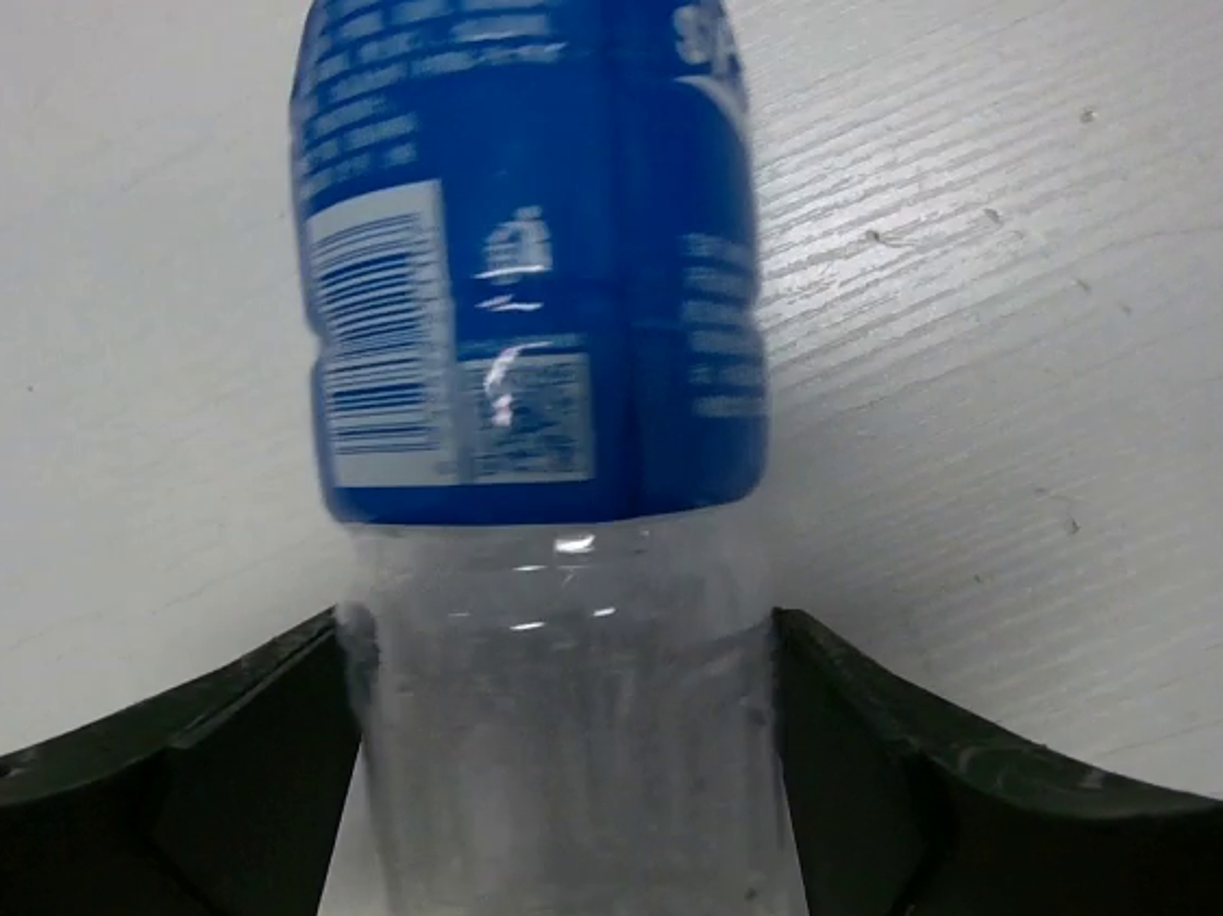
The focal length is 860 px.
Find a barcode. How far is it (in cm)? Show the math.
Position in the image: (379, 270)
Opposite edges: (372, 195), (398, 485)
Span in pixels = sqrt((398 - 372)**2 + (485 - 195)**2) = 291 px
Real span ~ 3.2 cm
Distance from the camera = focal length * real span / span in pixels = 860 * 3.2 / 291 = 9.5 cm
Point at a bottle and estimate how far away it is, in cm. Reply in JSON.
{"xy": [523, 190], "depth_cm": 8.9}
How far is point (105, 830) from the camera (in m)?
0.072
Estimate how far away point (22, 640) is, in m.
0.178
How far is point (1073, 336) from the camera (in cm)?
14.1
